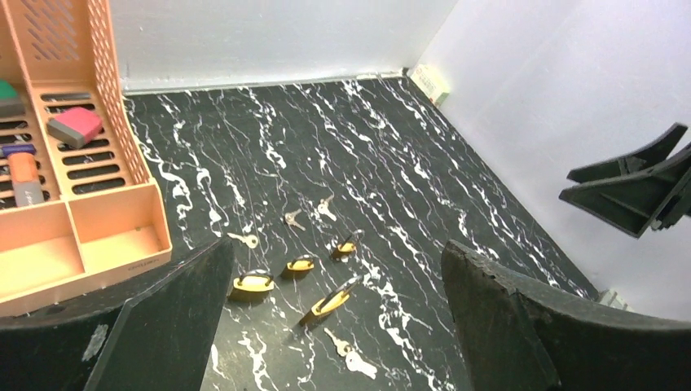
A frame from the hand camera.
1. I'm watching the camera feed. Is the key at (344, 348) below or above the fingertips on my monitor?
below
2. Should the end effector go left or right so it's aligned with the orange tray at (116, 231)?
left
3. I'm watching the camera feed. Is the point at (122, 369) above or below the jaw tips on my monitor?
below
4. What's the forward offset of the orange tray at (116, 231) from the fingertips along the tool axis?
6 in
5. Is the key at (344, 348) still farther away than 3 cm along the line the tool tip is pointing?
yes
